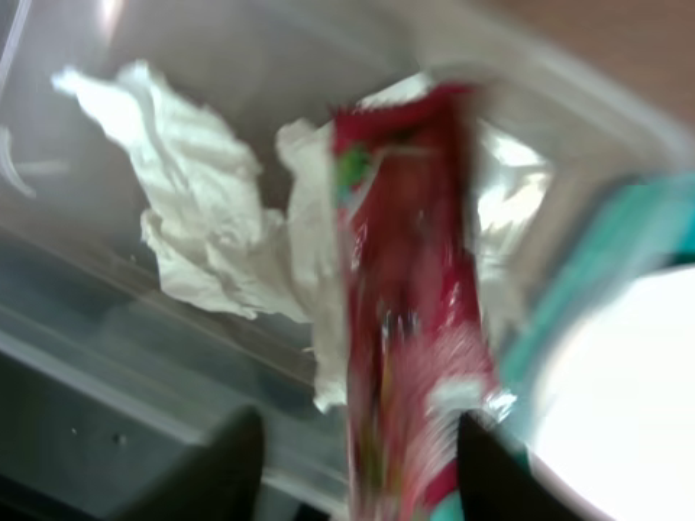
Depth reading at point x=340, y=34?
24.8 centimetres.
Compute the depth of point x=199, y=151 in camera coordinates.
24.0 centimetres.
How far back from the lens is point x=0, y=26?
25.4 centimetres.
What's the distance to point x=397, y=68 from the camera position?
25.0 centimetres.
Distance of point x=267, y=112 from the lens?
25.8 centimetres.
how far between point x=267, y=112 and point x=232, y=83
2.4 centimetres.
